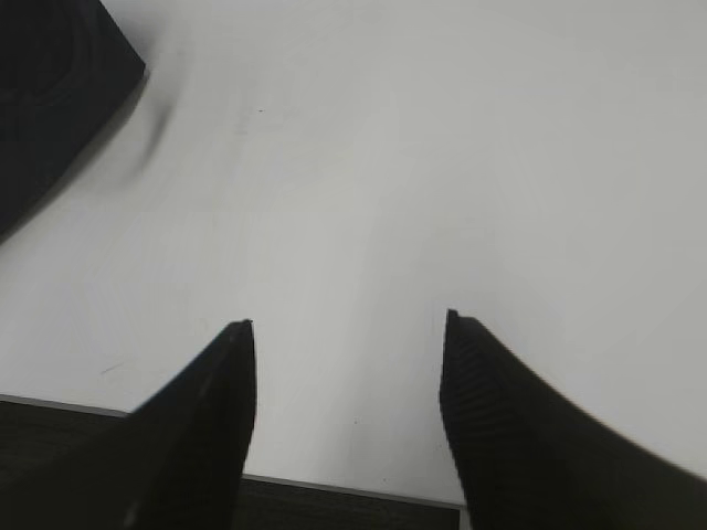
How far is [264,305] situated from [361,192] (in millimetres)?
121

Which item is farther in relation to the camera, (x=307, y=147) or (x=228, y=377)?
(x=307, y=147)

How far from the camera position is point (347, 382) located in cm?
34.4

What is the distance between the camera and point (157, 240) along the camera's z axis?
40.6 cm

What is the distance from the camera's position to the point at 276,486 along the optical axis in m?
0.32

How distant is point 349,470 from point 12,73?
12.59 inches

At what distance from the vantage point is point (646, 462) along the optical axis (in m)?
0.07

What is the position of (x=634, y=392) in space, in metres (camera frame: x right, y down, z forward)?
(0.173, 0.092, 0.340)

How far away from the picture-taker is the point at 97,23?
17.20 inches

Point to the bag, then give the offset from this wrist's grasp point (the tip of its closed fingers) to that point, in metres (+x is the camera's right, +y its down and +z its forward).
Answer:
(55, 99), offset (-0.209, -0.127, 0.262)

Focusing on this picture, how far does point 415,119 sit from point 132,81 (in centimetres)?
25.5

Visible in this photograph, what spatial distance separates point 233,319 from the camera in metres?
0.37

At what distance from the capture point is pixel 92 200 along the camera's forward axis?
16.82 inches

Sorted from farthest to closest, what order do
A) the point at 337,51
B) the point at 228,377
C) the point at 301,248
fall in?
the point at 337,51, the point at 301,248, the point at 228,377

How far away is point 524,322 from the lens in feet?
1.20

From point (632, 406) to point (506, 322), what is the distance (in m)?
0.09

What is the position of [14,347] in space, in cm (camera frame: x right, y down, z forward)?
(-22.3, 6.7, 35.8)
